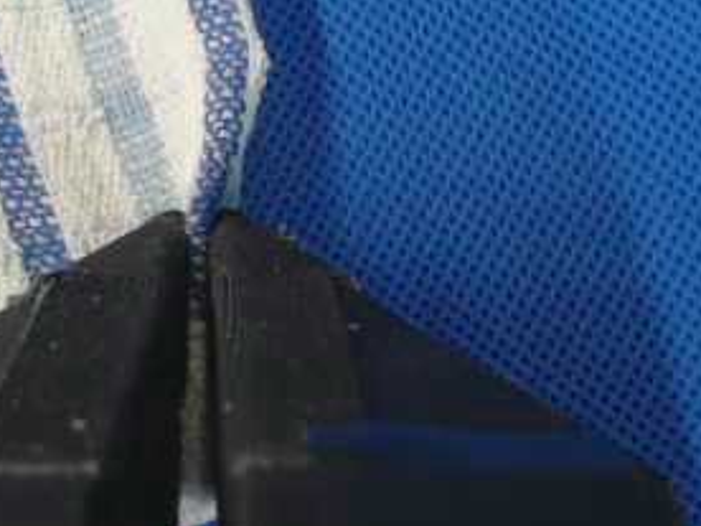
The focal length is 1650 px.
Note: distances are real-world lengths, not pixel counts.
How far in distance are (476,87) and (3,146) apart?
5.0cm

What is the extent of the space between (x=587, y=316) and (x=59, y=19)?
63mm

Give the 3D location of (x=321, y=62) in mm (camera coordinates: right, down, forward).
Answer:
(-3, -22, 177)

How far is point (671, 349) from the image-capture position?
0.17m

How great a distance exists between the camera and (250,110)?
0.572ft

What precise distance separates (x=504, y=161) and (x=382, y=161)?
0.01 m

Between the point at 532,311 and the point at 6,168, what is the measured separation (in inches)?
2.24

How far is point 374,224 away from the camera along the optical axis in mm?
176

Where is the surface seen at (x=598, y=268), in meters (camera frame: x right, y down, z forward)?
(0.026, 0.000, 0.176)

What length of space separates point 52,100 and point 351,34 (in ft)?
0.11

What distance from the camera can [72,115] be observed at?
16.9 centimetres

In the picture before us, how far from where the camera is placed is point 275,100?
17.6cm

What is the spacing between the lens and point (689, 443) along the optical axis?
0.573 feet

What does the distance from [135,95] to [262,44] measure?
1.5cm

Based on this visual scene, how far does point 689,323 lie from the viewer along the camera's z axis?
176mm

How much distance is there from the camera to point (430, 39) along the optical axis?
17.8 centimetres

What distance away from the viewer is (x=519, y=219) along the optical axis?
176 millimetres

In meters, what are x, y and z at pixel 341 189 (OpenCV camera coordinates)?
(-0.001, -0.008, 0.176)
